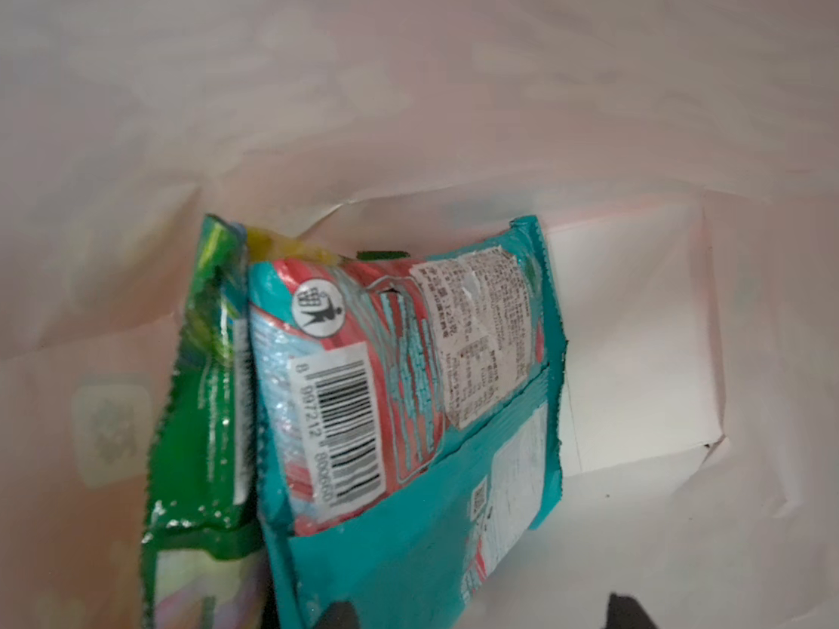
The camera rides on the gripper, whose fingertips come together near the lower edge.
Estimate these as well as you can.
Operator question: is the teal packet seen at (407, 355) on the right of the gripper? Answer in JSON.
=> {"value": false}
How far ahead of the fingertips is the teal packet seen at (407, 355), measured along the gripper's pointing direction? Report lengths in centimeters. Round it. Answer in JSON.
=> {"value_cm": 7}
